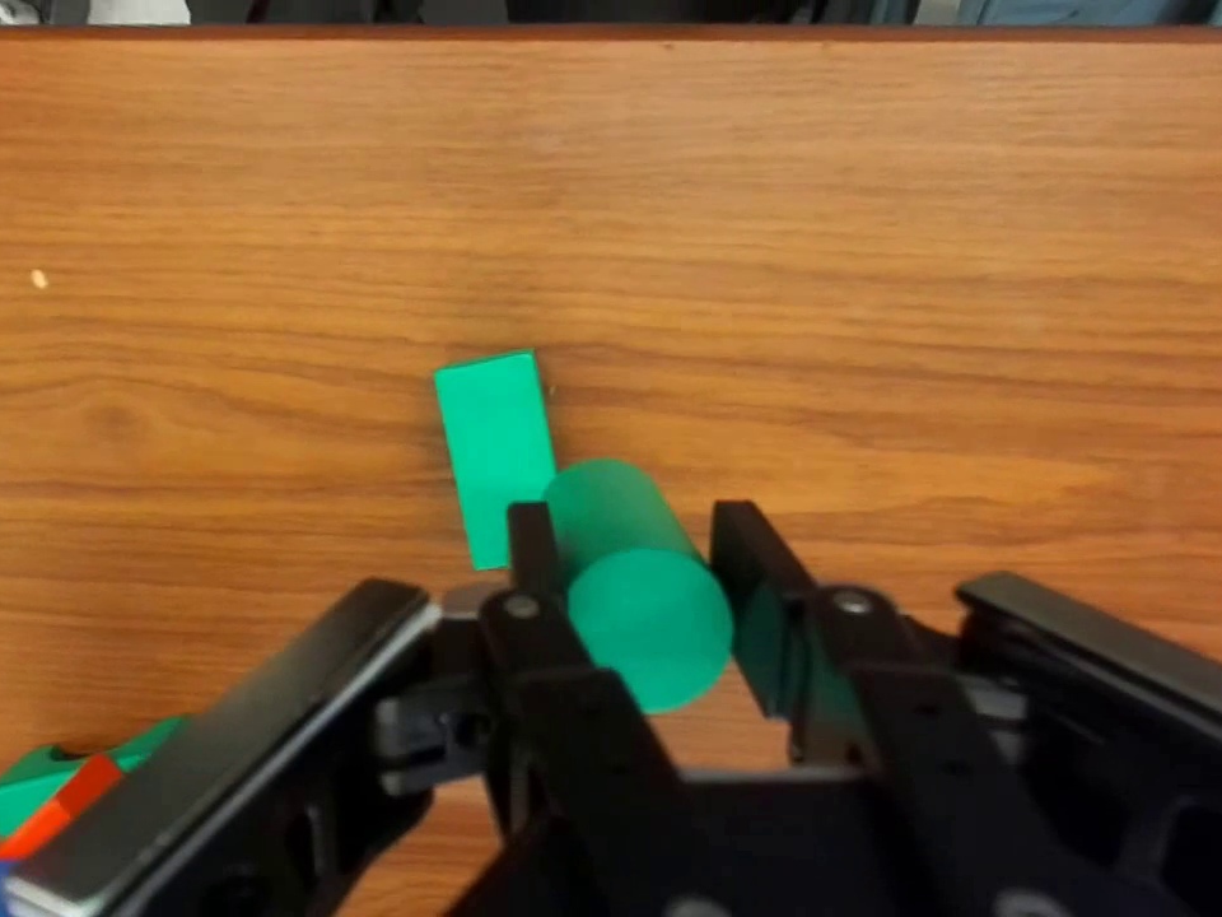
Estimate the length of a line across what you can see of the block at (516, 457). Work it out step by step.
True size ~ 2.9 cm
Opposite edges: (453, 471), (553, 450)
Apparent size = sqrt((553 - 453)**2 + (471 - 450)**2) = 102 px
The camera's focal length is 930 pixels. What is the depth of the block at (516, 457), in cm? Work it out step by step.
Depth = focal length * true size / apparent size = 930 * 2.9 / 102 = 26.4 cm
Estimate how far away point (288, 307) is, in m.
0.29
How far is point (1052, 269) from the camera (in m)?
0.27
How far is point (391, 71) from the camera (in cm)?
27.7
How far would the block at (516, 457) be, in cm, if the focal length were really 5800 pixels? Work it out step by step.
Depth = focal length * true size / apparent size = 5800 * 2.9 / 102 = 164.9 cm
